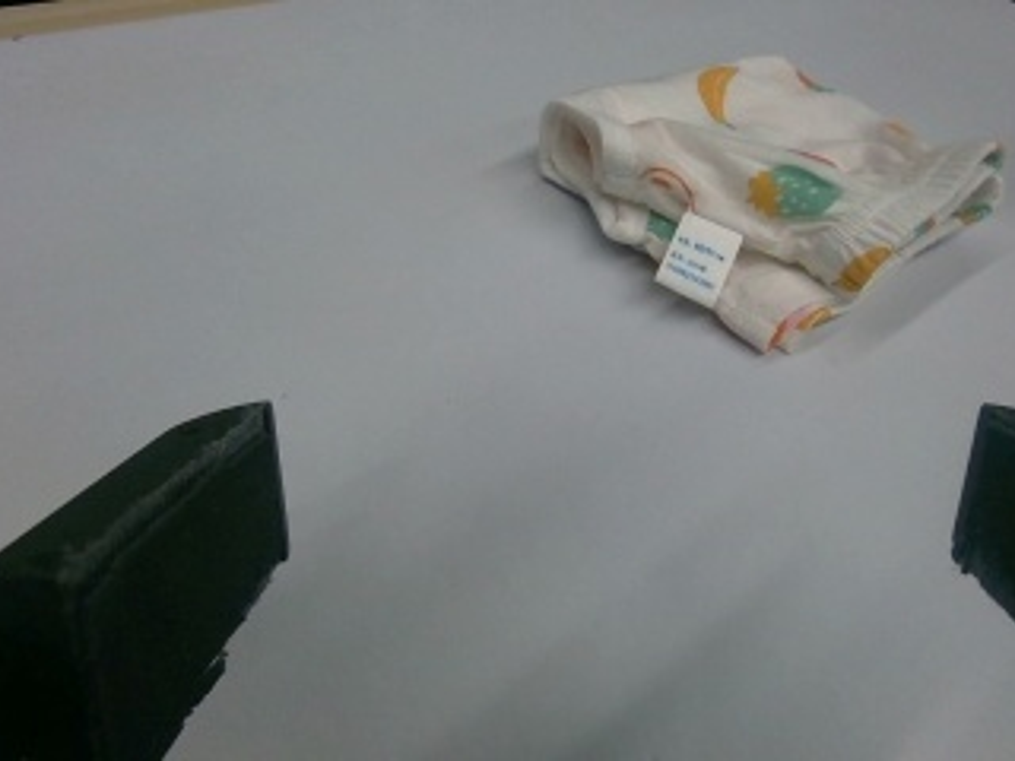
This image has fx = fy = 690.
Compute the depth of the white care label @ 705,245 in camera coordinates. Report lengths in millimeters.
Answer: The white care label @ 705,245 sits about 219 mm away.
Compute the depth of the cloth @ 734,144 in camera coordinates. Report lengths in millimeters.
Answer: The cloth @ 734,144 sits about 233 mm away.
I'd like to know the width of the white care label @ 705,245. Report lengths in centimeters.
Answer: I'd say 1.9 cm.
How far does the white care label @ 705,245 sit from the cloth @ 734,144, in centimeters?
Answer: 4.2 cm or so.
